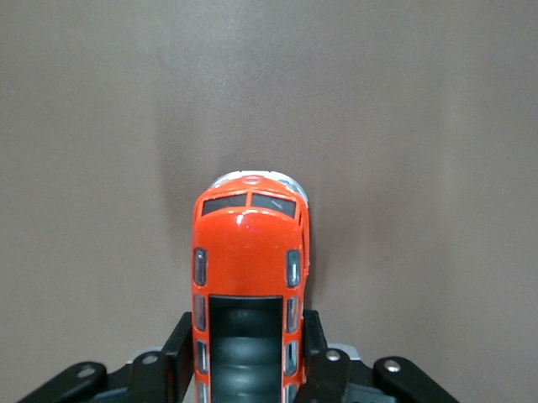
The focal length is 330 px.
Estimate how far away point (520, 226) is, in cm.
15.8
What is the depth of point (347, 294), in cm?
16.5
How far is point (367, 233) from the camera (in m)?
0.161
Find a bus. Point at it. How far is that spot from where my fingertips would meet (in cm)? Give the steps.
Where the fingertips would meet: pixel (251, 328), depth ≈ 16.4 cm
Bus: pixel (250, 220), depth ≈ 10.8 cm
Ahead = object depth - fingertip depth = 10.8 - 16.4 = -5.6 cm
Right of the fingertips ≈ 0.4 cm
Down from the fingertips ≈ -5.7 cm
Straight-line distance = √(ahead² + right² + down²) = √((-5.6)² + 0.4² + (-5.7)²) = 8.0 cm
